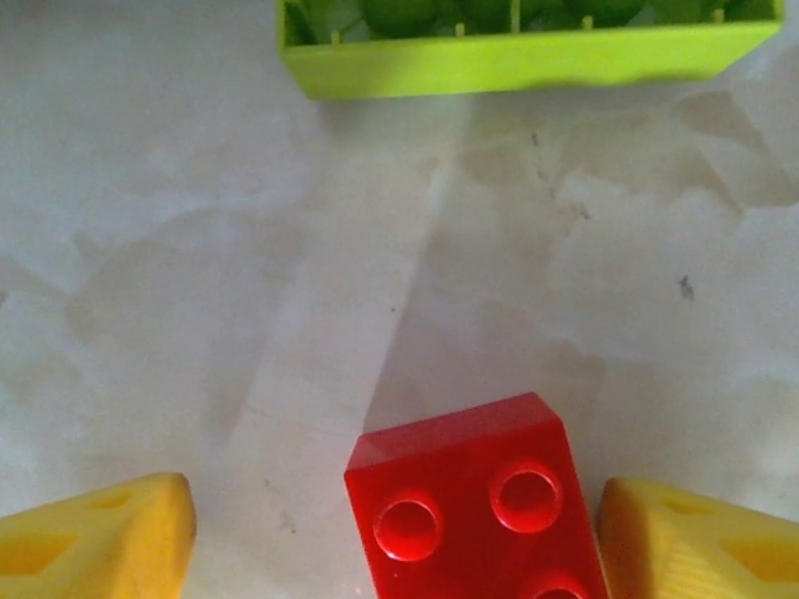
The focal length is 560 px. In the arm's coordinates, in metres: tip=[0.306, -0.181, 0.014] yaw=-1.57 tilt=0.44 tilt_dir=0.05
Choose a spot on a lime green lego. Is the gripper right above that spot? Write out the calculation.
Lime green lego: pixel (369, 28)
Going straight down, the gripper lands at: (395, 504)
Gap right in the image: about -0.005 m
Gap up in the image: about 0.078 m
Image right, in the arm's axes = (cos(yaw), sin(yaw)) = (cos(-1.57), sin(-1.57)) = (0.001, -1.000)
Image up, in the arm's axes = (-sin(yaw), cos(yaw)) = (1.000, 0.001)
Move = gap right * image right + gap up * image up = -0.005 * (0.001, -1.000) + 0.078 * (1.000, 0.001) = (0.078, 0.005) m
Target = tip + move = (0.306, -0.181) + (0.078, 0.005) = (0.384, -0.176) m
Distance to move = sqrt(0.078^2 + 0.005^2) = 0.078 m
Lined up (within 0.02 m)? 0.078 >= 0.02, so no
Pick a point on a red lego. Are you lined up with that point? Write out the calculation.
Red lego: pixel (471, 512)
Going straight down, the gripper lands at: (395, 504)
Gap right in the image: about 0.011 m
Gap up in the image: about 0.007 m
Image right, in the arm's axes = (cos(yaw), sin(yaw)) = (cos(-1.57), sin(-1.57)) = (0.001, -1.000)
Image up, in the arm's axes = (-sin(yaw), cos(yaw)) = (1.000, 0.001)
Move = gap right * image right + gap up * image up = 0.011 * (0.001, -1.000) + 0.007 * (1.000, 0.001) = (0.007, -0.011) m
Target = tip + move = (0.306, -0.181) + (0.007, -0.011) = (0.313, -0.192) m
Distance to move = sqrt(0.007^2 + (-0.011)^2) = 0.013 m
Lined up (within 0.02 m)? 0.013 < 0.02, so yes
